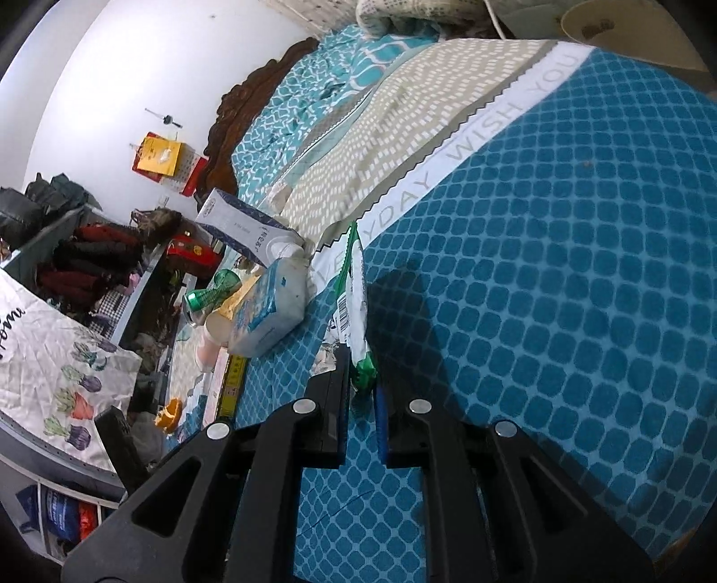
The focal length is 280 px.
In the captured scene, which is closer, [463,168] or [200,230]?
[463,168]

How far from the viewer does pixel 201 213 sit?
269 millimetres

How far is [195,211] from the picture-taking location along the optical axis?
2021mm

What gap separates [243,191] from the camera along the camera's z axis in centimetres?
110.8

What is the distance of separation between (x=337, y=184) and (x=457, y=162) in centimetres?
18.4

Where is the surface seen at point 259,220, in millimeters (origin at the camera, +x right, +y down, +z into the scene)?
(-102, -71, 267)

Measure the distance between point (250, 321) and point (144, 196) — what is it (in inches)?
97.39

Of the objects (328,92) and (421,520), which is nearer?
(421,520)

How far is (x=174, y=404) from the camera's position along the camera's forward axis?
537mm

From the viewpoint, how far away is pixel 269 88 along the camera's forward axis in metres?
1.668

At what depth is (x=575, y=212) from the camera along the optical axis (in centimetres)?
8.9

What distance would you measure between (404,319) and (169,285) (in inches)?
85.76

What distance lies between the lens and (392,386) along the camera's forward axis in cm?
9.2

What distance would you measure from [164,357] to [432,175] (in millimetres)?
1579

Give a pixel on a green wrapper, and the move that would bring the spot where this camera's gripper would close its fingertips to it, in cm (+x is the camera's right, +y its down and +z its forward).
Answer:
[356, 310], offset (-0.2, -2.7, -0.6)

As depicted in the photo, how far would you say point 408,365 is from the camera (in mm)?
131

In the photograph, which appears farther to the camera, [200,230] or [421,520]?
[200,230]

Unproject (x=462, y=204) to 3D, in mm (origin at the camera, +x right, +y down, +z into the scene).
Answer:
(59, -48, 144)
